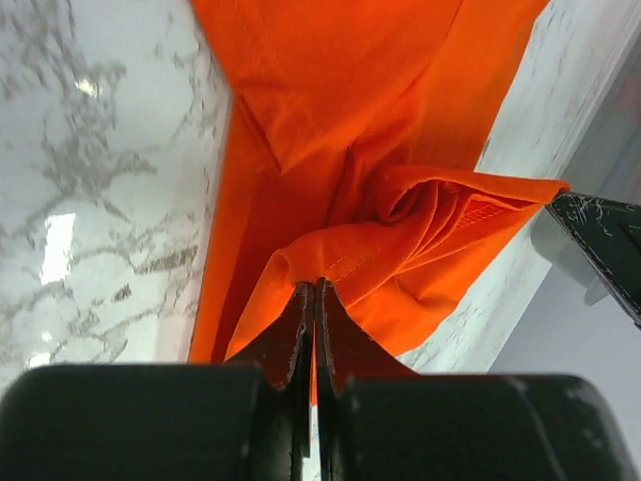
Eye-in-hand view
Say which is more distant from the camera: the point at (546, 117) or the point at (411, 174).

The point at (546, 117).

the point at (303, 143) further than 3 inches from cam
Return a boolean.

True

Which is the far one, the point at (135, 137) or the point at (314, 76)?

The point at (314, 76).

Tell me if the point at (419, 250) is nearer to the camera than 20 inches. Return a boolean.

True

